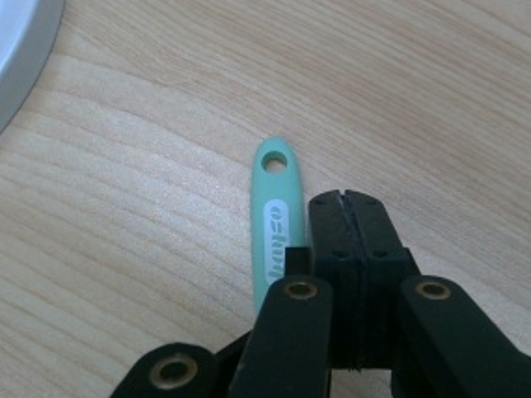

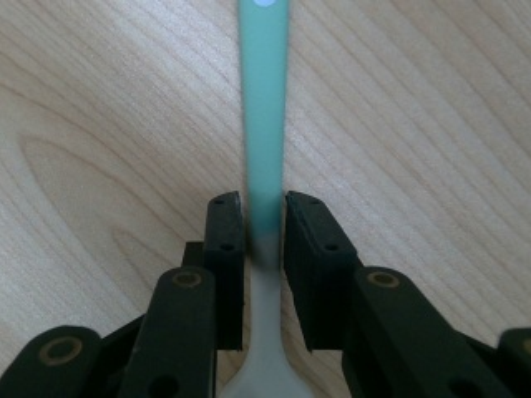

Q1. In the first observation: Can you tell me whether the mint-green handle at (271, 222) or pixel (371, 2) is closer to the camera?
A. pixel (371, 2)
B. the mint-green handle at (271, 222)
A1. B

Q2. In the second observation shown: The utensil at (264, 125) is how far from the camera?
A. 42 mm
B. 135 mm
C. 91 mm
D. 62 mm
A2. C

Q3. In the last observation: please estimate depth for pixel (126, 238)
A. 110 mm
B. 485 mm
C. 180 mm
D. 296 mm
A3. A

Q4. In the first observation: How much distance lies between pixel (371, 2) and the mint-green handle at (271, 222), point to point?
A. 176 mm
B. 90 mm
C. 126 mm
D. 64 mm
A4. B

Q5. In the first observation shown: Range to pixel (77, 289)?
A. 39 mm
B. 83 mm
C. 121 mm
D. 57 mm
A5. C

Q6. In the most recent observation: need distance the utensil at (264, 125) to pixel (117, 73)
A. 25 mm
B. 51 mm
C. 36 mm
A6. B

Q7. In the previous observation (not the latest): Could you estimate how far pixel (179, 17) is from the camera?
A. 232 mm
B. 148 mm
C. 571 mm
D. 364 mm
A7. B

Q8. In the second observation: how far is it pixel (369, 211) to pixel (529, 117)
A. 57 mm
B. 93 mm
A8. A

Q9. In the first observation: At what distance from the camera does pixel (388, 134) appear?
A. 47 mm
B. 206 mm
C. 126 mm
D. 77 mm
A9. C

